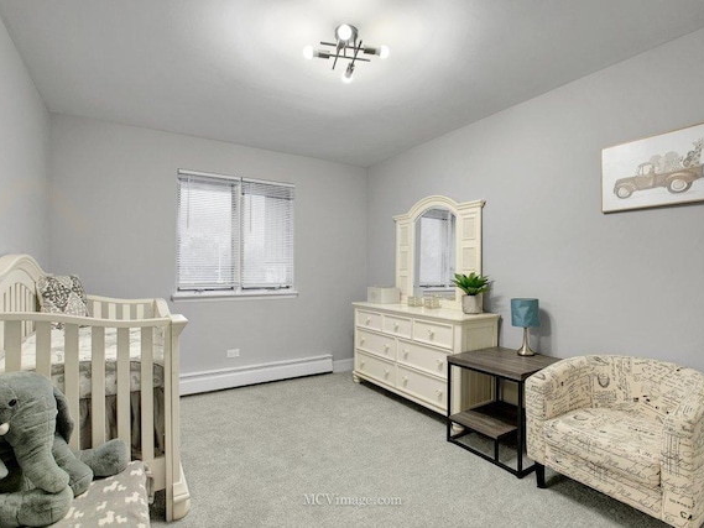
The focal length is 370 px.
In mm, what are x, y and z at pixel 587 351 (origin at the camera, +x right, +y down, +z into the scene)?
(1549, 579, 2452)

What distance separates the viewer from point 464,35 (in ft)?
6.71

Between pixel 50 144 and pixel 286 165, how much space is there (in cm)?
208

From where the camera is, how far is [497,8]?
1.83m

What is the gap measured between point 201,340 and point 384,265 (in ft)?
7.01

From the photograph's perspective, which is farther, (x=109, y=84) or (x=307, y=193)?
(x=307, y=193)

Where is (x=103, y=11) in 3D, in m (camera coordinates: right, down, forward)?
(-1.26, -1.27, 1.88)

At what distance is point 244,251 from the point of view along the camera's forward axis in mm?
3973

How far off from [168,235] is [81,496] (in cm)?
262

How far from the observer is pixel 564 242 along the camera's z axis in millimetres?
2605

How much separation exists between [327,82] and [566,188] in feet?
5.97

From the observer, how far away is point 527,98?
279cm

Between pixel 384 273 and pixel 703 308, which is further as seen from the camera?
pixel 384 273

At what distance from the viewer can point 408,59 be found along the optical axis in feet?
7.54

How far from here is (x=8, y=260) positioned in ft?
6.71

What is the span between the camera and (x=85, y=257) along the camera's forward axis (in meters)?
3.24

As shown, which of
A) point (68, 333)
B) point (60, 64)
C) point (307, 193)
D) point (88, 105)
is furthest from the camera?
point (307, 193)

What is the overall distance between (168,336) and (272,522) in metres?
1.01

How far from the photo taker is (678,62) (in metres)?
2.07

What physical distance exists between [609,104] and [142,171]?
3742 millimetres

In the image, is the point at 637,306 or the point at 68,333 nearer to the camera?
the point at 68,333

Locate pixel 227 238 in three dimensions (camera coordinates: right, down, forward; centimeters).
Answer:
(-130, -27, 388)

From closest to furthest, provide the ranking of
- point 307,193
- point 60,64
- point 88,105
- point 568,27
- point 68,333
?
point 68,333, point 568,27, point 60,64, point 88,105, point 307,193
